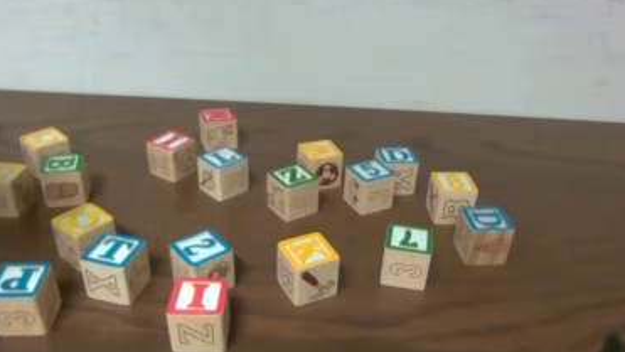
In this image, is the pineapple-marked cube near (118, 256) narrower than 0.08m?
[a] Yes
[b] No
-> a
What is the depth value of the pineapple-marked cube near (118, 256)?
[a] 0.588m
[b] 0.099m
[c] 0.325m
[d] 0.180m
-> c
